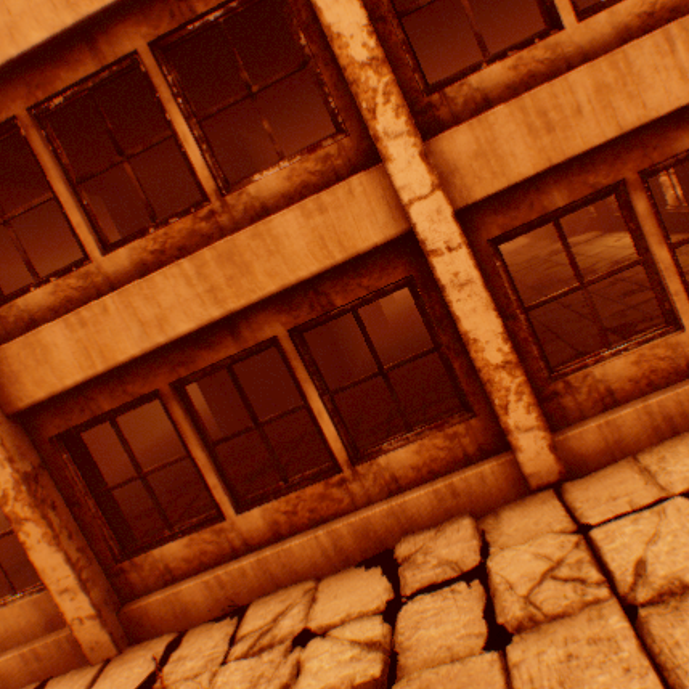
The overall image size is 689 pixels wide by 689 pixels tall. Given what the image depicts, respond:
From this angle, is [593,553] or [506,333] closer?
[593,553]

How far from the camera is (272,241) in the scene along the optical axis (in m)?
4.89

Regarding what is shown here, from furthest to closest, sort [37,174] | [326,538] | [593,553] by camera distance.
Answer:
[37,174] > [326,538] > [593,553]

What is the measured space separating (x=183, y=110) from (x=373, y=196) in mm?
2038

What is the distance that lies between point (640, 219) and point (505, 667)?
380 cm

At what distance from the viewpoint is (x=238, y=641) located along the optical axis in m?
5.15

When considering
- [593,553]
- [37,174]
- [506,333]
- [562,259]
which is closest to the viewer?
[593,553]

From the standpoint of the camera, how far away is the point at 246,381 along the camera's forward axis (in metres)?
11.1

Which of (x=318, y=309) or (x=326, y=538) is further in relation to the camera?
(x=326, y=538)

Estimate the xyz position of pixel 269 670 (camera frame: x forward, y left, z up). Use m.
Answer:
(4.51, 0.59, -2.62)

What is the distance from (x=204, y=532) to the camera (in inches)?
230

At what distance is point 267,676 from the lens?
445cm

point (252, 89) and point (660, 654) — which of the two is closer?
point (660, 654)

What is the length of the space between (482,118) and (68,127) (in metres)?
5.86

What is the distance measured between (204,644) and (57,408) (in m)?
2.81

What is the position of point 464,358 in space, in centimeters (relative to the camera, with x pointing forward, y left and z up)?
(503, -120, -12)

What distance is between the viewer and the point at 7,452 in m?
5.59

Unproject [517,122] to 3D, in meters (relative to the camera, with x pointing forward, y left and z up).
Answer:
(4.33, -1.56, 1.99)

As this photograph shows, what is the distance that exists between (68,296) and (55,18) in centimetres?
261

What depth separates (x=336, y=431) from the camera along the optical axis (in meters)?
5.39

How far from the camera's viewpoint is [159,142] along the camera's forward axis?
5.03m

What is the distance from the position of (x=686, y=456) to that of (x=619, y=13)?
3.92 meters

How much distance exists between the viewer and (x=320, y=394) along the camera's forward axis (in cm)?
533
